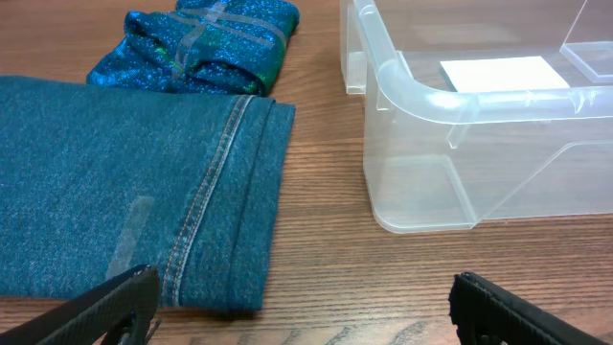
which way to nudge the arm for the container at column 484, row 154, left or right right
Fingertips to the blue-green cloth at column 141, row 169: how far (centimetres)? Digits only. 20.3
Measured only along the gripper's pointing direction, how far away from the fingertips is the container at column 484, row 154 (centimetres)? Digits only. 8.5
